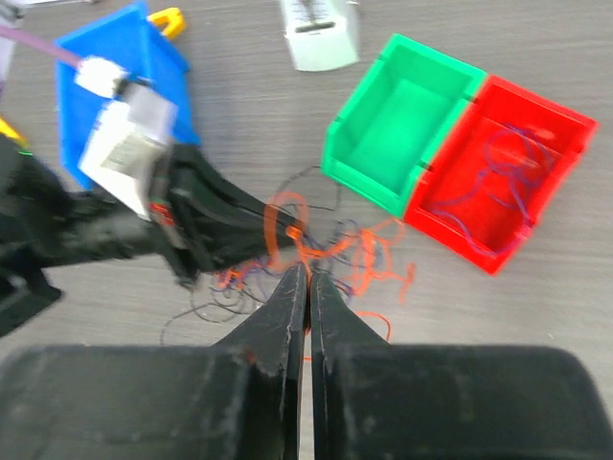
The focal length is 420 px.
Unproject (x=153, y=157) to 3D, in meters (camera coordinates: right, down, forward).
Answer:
(-0.092, -0.044, 0.253)

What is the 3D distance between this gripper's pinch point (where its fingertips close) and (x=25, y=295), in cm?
25.2

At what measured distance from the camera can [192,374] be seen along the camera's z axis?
0.108ft

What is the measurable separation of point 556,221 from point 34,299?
515 mm

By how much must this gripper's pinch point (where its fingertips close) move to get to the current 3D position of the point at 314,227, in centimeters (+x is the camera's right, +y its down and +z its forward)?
(1.0, -2.1, 39.9)

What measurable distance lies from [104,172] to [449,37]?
1.600 feet

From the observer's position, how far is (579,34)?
19.64 inches

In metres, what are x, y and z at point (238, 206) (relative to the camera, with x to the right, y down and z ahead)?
(-0.053, -0.018, 0.324)

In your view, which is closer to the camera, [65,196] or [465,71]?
[65,196]

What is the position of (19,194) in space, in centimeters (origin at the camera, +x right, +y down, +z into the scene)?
(-17.0, -2.1, 24.8)

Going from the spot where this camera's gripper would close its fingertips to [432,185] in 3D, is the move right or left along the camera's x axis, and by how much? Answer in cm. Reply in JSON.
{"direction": "right", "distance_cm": 14.3}

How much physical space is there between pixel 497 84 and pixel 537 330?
0.27m

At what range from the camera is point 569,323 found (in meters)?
0.44

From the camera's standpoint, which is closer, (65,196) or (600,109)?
(65,196)

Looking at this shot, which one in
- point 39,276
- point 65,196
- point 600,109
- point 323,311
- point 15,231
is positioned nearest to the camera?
point 323,311

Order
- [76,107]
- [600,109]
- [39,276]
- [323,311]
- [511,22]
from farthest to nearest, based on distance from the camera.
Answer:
[76,107] → [511,22] → [600,109] → [39,276] → [323,311]

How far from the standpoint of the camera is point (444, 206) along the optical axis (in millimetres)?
502

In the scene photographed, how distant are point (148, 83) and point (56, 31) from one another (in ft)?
2.30

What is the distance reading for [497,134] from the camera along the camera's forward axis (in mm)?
498

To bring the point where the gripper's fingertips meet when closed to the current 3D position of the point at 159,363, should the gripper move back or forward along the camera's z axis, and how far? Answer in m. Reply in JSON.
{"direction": "back", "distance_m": 0.116}

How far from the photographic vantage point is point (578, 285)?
0.45 metres

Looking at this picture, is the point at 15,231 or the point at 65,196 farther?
the point at 65,196

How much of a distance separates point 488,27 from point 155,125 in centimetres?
48.5

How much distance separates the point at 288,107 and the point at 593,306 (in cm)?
45.4

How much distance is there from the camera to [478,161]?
1.643 feet

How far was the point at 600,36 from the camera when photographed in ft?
1.61

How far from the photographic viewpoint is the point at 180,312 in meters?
0.58
